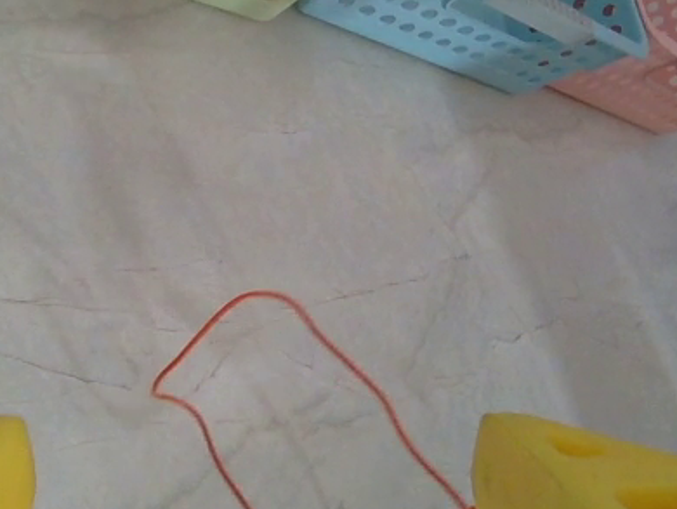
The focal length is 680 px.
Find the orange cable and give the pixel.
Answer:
(266, 294)

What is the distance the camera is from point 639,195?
1.797ft

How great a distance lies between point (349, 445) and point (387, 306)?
0.069 meters

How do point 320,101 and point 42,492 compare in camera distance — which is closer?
point 42,492

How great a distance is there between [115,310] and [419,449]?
0.157 meters

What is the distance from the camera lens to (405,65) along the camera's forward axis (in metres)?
0.393

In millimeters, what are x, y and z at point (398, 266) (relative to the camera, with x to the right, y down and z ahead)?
(29, 5, 346)

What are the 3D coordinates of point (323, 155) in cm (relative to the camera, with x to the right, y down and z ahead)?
(-0.7, -4.8, 33.0)

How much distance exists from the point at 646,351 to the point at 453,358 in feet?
0.643

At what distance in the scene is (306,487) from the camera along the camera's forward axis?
0.276 metres

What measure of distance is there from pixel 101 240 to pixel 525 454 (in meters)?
0.193

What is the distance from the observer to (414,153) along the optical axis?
377 millimetres

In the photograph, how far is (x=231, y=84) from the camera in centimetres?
30.2

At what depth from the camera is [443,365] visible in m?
0.348

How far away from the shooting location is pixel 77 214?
9.33 inches

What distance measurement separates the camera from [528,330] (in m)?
0.403

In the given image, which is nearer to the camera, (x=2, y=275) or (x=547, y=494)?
(x=547, y=494)

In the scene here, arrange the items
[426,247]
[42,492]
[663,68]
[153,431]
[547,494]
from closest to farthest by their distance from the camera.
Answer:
[547,494] → [42,492] → [153,431] → [426,247] → [663,68]
